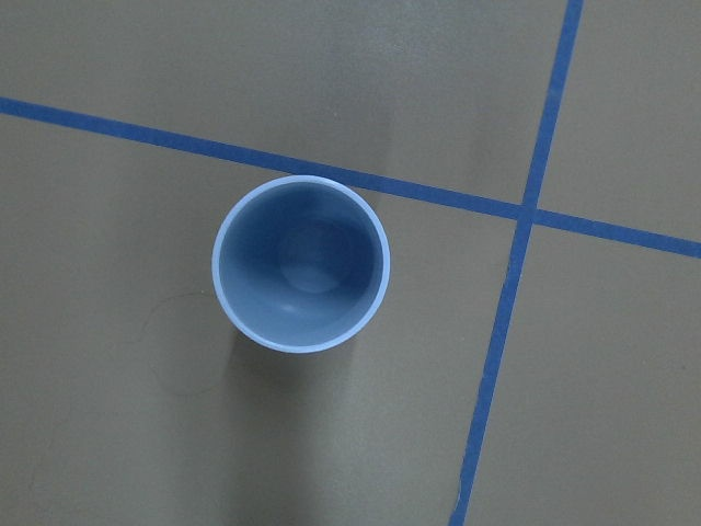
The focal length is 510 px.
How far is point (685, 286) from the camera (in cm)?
33.4
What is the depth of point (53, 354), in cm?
33.4
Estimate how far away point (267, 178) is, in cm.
32.7
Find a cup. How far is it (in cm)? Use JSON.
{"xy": [300, 256], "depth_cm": 32.8}
